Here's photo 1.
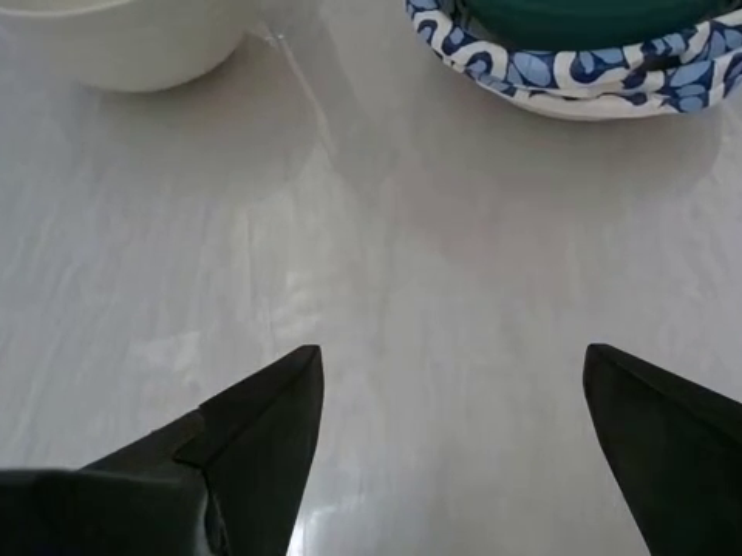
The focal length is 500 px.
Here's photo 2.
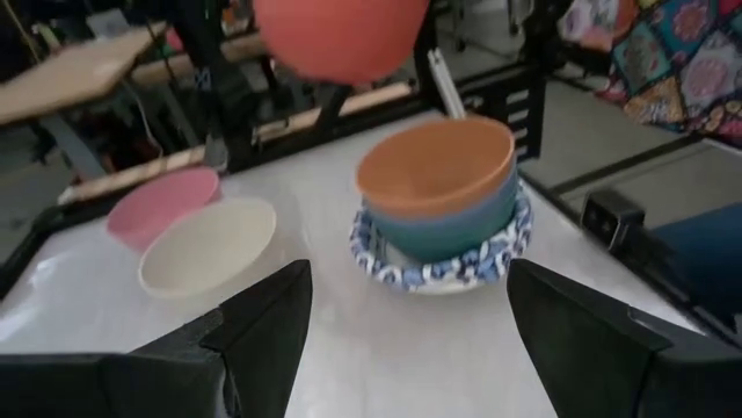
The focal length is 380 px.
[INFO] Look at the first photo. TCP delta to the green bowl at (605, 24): 2.8 inches right; 3.4 inches up; 5.3 inches forward.
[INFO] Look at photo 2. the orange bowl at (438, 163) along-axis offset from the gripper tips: 12.5 inches.
